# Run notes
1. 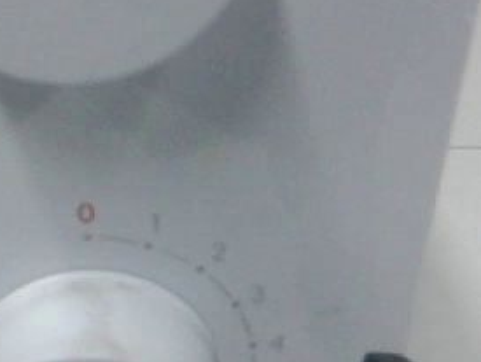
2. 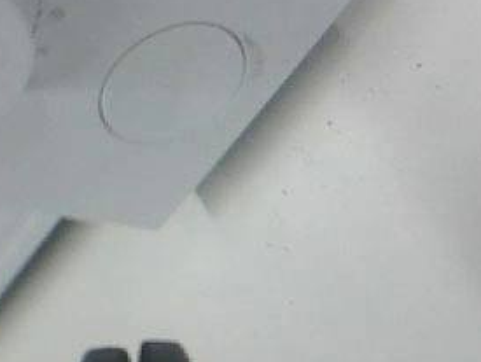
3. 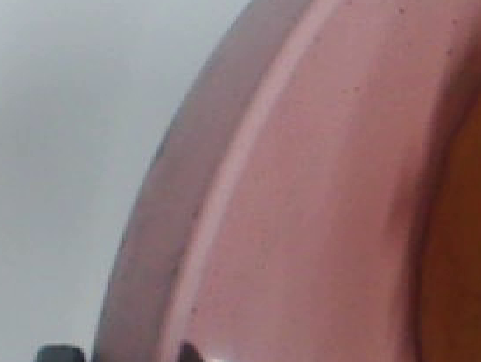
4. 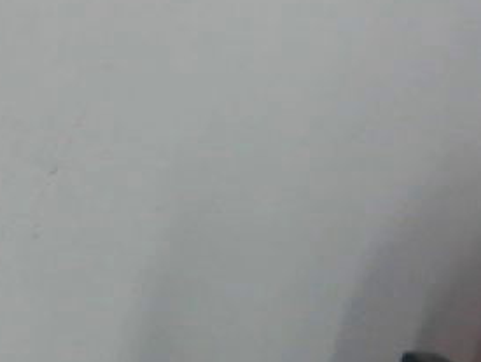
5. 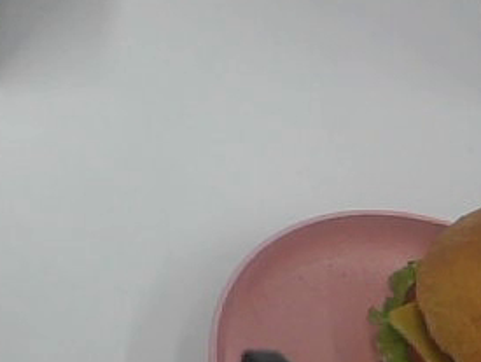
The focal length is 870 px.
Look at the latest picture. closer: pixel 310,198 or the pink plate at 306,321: The pink plate at 306,321.
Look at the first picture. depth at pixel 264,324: 12.9 centimeters.
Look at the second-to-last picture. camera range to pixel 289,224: 28.6 centimeters.
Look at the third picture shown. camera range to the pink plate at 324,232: 15.8 centimeters.
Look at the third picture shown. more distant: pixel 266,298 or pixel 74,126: Pixel 74,126.
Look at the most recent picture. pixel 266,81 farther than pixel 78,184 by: 8.7 centimeters.
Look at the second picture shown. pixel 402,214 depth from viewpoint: 19.7 centimeters.
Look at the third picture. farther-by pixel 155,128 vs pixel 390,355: 21.4 centimeters.
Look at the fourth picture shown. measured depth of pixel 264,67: 29.2 centimeters.
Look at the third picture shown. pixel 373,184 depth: 16.4 centimeters.
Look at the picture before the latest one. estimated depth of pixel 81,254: 27.7 centimeters.
